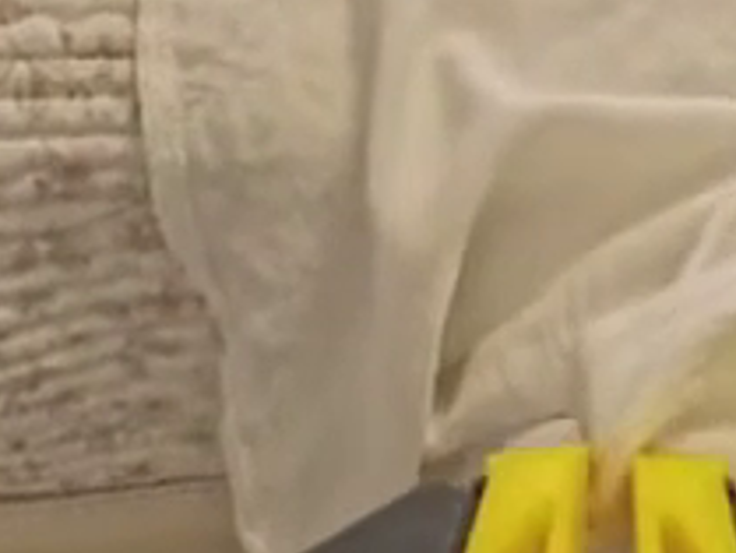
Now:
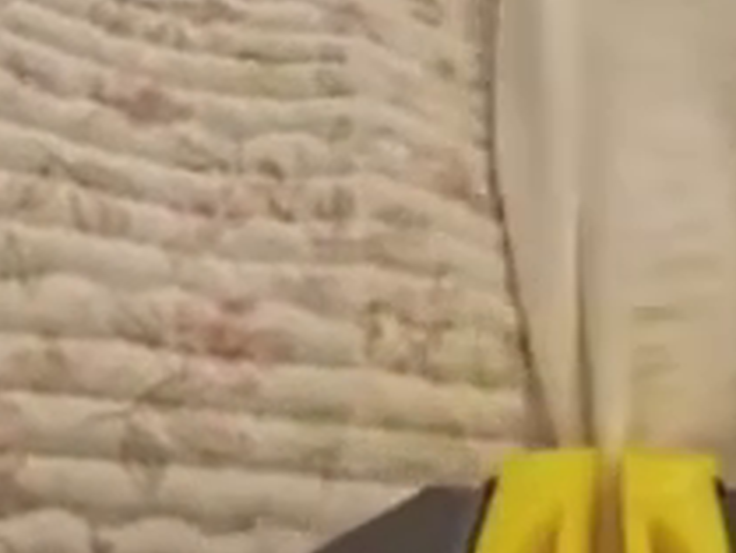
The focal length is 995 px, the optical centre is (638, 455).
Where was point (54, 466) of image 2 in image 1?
out of view
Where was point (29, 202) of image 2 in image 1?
out of view
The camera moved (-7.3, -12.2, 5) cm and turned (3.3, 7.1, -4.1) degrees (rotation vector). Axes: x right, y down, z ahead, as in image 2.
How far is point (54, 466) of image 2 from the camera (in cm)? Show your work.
Same point in image 1: out of view, so can't triangulate
Depth by eye ≈ 15.1 cm
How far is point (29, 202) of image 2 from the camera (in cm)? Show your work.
Same point in image 1: out of view, so can't triangulate
Depth by eye ≈ 15.6 cm
